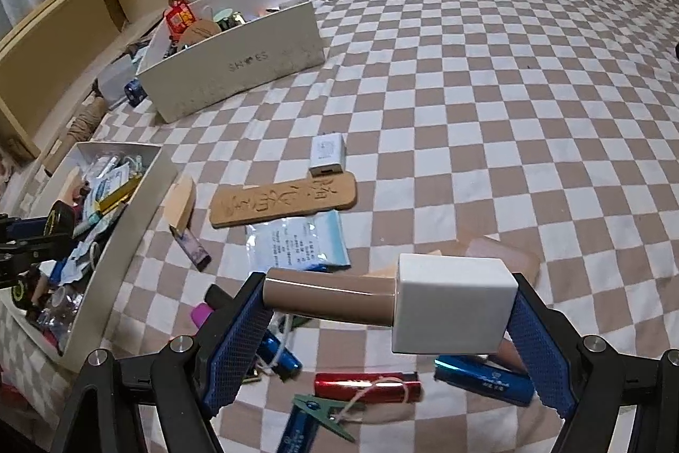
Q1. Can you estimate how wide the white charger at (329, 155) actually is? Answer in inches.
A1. Somewhere near 1.5 inches.

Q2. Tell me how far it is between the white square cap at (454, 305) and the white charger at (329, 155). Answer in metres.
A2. Estimated: 0.269 metres.

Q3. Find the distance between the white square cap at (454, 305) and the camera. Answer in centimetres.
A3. About 9.2 centimetres.

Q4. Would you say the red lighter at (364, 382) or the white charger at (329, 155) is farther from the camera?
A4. That would be the white charger.

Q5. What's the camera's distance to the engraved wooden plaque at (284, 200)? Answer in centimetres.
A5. Roughly 32.8 centimetres from the viewpoint.

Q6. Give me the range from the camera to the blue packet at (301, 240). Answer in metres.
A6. Somewhere near 0.290 metres.

